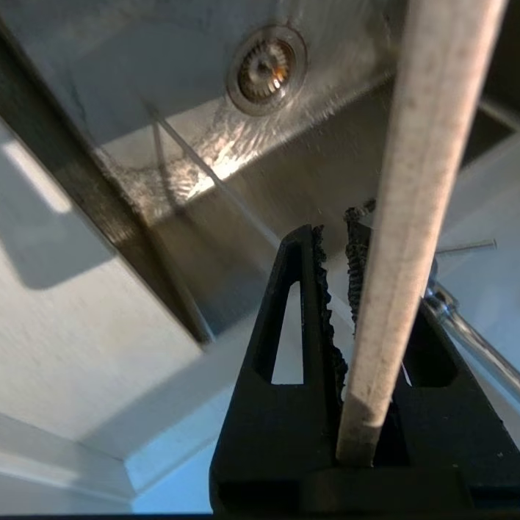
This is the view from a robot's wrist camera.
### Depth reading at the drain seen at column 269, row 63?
About 63 cm

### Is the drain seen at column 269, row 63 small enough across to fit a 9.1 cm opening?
No

